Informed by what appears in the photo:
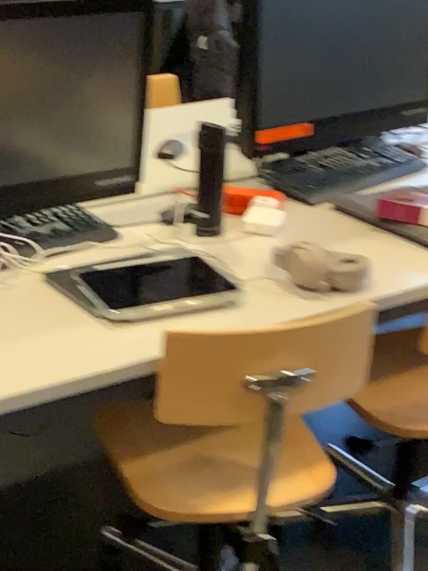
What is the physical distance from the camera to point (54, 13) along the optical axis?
2020 mm

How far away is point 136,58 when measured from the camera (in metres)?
2.17

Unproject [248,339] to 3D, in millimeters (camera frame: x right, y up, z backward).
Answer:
(53, -82, -1669)

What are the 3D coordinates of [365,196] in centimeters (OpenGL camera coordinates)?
(34, 20, -252)

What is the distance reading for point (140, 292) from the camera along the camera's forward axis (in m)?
1.85

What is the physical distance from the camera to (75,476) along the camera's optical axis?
2.61 metres

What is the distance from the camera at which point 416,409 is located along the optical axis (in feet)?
7.30

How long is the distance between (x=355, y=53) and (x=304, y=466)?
1.03m

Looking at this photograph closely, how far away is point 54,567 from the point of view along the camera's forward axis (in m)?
2.30

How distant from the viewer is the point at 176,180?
2463 millimetres

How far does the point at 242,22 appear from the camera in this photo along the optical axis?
7.78ft

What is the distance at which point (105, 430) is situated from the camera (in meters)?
2.05

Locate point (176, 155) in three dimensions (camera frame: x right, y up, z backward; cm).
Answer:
(-9, 30, -252)
